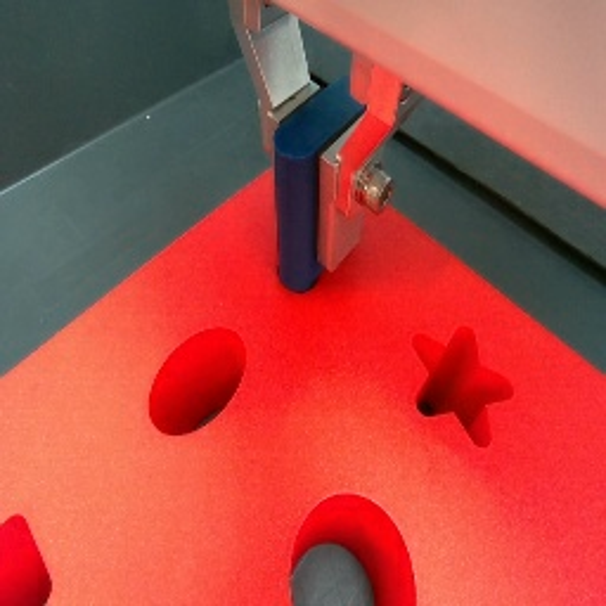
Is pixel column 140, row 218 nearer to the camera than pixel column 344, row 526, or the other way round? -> Pixel column 344, row 526
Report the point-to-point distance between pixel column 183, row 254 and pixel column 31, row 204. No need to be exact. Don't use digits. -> Fifteen centimetres
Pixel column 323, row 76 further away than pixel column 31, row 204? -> Yes
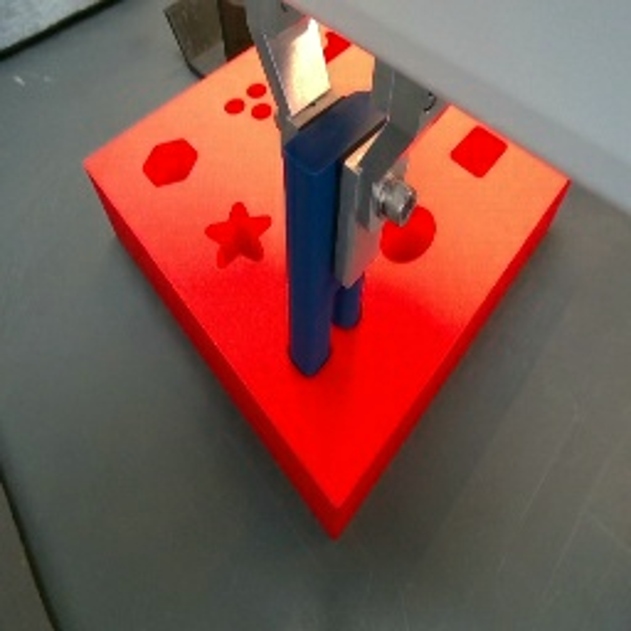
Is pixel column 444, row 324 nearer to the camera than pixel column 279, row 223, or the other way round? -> Pixel column 444, row 324
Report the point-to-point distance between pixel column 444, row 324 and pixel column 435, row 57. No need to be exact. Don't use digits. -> Fourteen centimetres
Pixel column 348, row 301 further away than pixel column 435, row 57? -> Yes
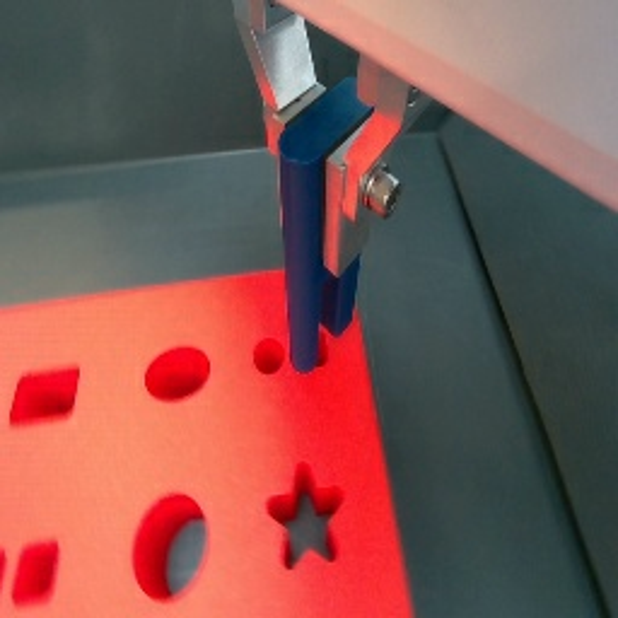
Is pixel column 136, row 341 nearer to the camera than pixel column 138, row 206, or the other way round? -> Pixel column 136, row 341
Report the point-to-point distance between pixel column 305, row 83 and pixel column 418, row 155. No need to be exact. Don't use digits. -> Twenty-six centimetres
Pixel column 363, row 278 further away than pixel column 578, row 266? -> Yes
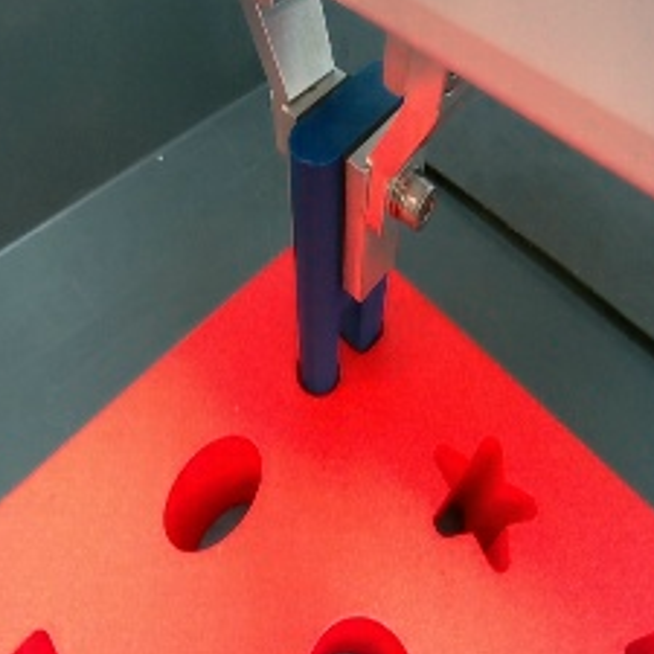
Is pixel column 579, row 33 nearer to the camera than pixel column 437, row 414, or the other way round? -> Pixel column 579, row 33
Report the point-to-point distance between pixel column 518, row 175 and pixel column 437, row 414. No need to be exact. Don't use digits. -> Seventeen centimetres
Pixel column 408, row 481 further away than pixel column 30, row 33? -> No
